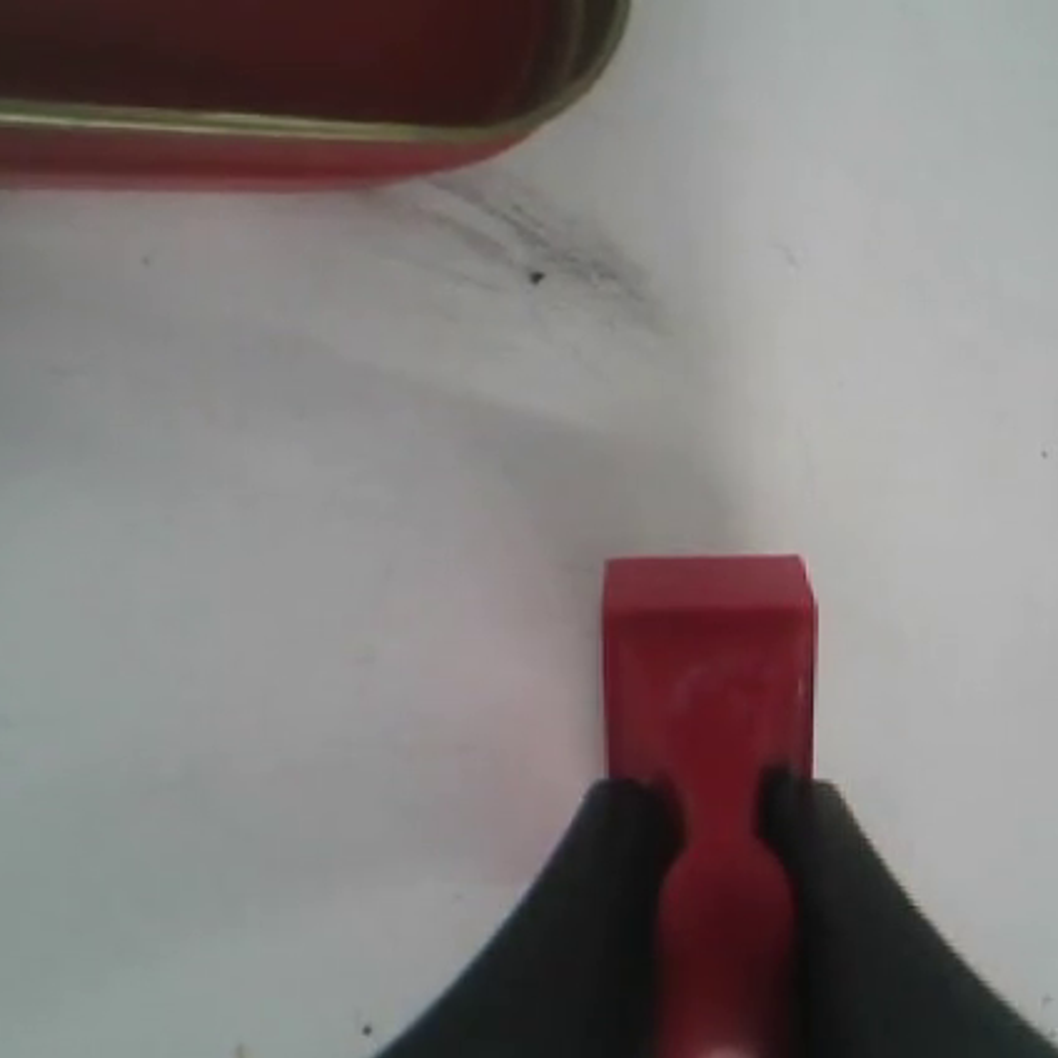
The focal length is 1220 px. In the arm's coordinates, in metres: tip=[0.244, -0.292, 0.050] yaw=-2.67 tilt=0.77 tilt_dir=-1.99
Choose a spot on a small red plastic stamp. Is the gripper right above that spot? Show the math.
Small red plastic stamp: at (707, 674)
Where the gripper would land: (559, 835)
Error right in the image ≈ -0.007 m, ignoring height (the point only appears right of the landing spot because of the viewpoint)
Error up in the image ≈ 0.019 m
Image right, in the arm's axes = (cos(yaw), sin(yaw)) = (cos(-2.67), sin(-2.67)) = (-0.891, -0.454)
Image up, in the arm's axes = (-sin(yaw), cos(yaw)) = (0.454, -0.891)
Move = error right × image right + error up × image up = -0.007 × (-0.891, -0.454) + 0.019 × (0.454, -0.891) = (0.015, -0.014) m
Target = tip + move = (0.244, -0.292) + (0.015, -0.014) = (0.259, -0.306) m
Distance to move = √(0.015² + (-0.014)²) = 0.021 m
Lined up (within 0.02 m)? 0.021 ≥ 0.02, so no
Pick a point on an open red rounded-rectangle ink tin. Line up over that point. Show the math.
Open red rounded-rectangle ink tin: at (203, 138)
Where the gripper would land: (559, 835)
Error right in the image ≈ -0.050 m
Error up in the image ≈ 0.061 m
Image right, in the arm's axes = (cos(yaw), sin(yaw)) = (cos(-2.67), sin(-2.67)) = (-0.891, -0.454)
Image up, in the arm's axes = (-sin(yaw), cos(yaw)) = (0.454, -0.891)
Move = error right × image right + error up × image up = -0.050 × (-0.891, -0.454) + 0.061 × (0.454, -0.891) = (0.072, -0.032) m
Target = tip + move = (0.244, -0.292) + (0.072, -0.032) = (0.316, -0.324) m
Distance to move = √(0.072² + (-0.032)²) = 0.079 m
Lined up already (within 0.02 m)? 0.079 ≥ 0.02, so no
